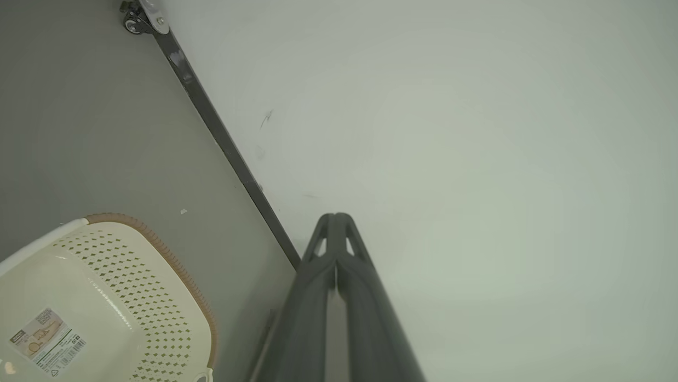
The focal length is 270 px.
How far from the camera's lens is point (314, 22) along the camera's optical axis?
21.25 inches

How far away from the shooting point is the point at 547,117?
0.584 meters

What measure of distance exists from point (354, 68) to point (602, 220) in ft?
2.579

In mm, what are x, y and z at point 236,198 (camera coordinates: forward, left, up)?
(757, 287, -21)

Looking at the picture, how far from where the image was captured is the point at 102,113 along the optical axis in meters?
0.450

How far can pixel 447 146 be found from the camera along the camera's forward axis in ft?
2.153

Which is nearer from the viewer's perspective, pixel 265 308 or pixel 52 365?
pixel 52 365

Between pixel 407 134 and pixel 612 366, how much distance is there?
4.761ft

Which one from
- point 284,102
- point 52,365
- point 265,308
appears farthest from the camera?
point 265,308

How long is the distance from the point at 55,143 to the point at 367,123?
1.873 feet

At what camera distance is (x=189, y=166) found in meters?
0.619

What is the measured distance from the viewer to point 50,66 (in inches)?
15.04

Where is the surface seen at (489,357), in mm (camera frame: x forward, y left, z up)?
(1174, -667, -735)

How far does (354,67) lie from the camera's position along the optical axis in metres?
0.580

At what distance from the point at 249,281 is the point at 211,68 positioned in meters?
0.553

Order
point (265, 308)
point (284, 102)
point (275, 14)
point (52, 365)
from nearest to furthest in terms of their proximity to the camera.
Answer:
point (52, 365)
point (275, 14)
point (284, 102)
point (265, 308)

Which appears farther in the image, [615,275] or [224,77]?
[615,275]

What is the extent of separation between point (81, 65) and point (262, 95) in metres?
0.332

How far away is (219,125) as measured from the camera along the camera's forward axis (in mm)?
700

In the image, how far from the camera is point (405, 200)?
0.761 metres

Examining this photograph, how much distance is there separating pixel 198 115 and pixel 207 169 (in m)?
0.144

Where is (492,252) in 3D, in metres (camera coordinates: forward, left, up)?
(0.827, -0.476, -0.192)

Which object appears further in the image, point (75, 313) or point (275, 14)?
point (275, 14)
